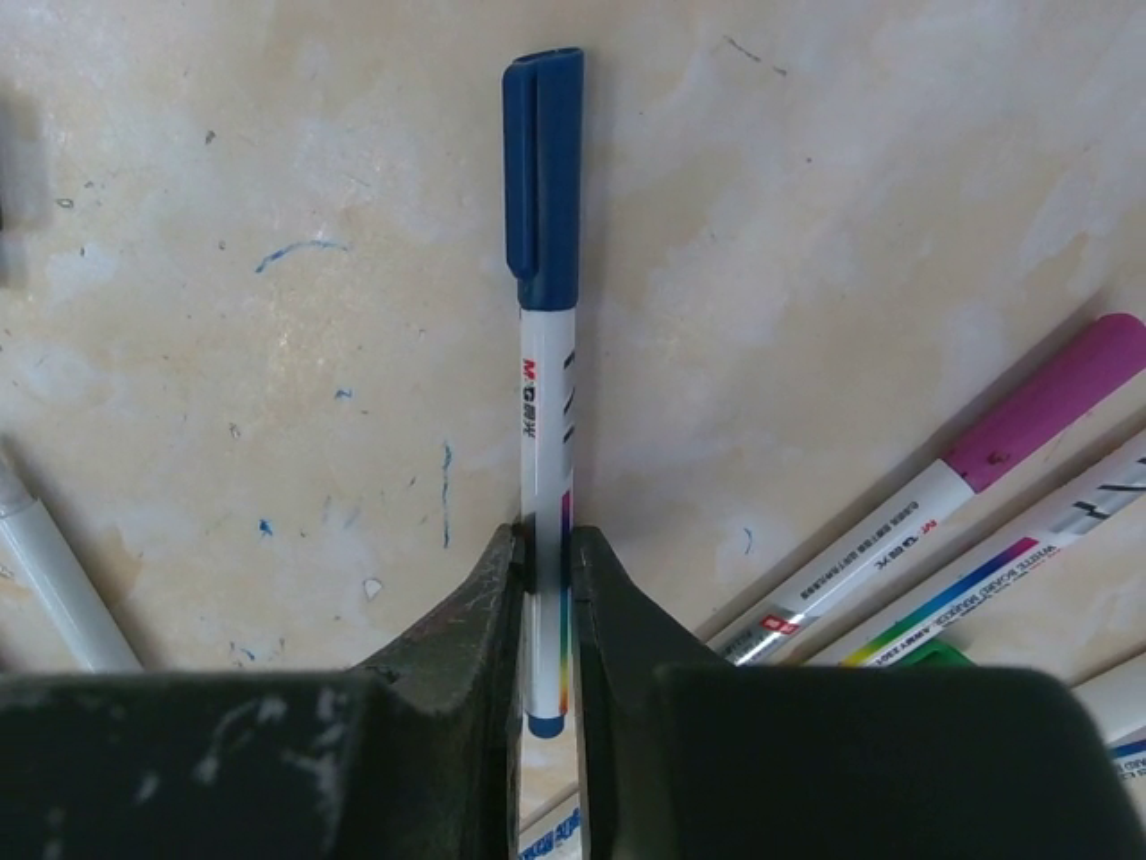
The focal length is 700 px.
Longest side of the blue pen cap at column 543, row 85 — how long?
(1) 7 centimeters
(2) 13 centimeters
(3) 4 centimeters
(3) 4 centimeters

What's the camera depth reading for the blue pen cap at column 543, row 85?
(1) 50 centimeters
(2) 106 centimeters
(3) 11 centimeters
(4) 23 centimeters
(3) 11 centimeters

